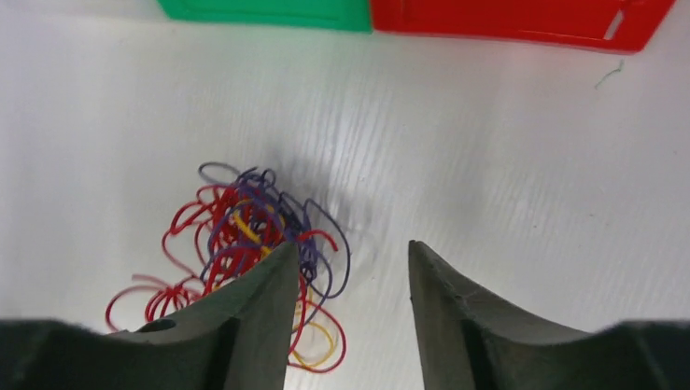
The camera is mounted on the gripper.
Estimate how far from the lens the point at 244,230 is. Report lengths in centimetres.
roughly 21.2 centimetres
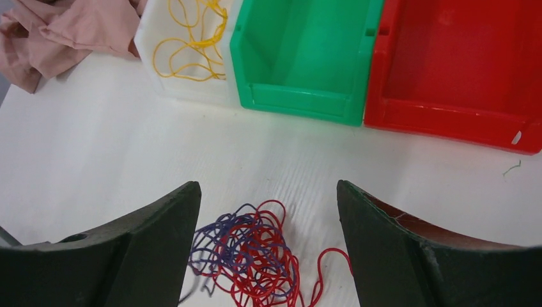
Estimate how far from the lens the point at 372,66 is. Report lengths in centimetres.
roughly 20.2 centimetres
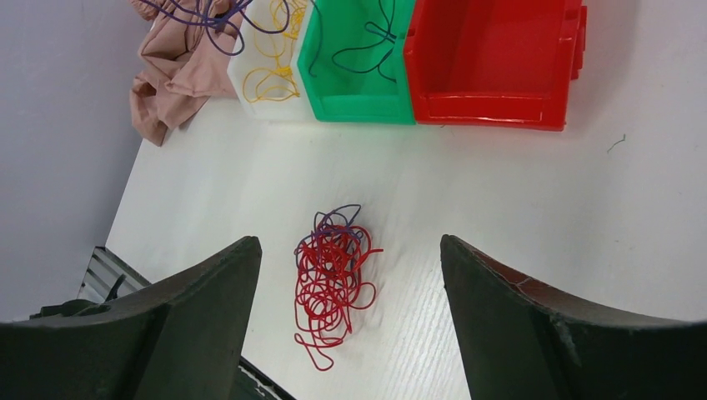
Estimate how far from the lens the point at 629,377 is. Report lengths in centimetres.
roughly 5.2 centimetres
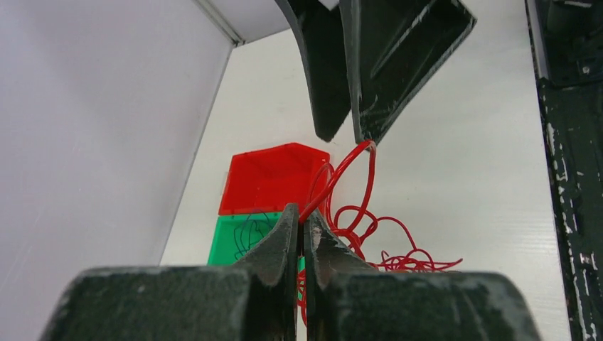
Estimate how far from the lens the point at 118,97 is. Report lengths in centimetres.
roughly 64.8 centimetres
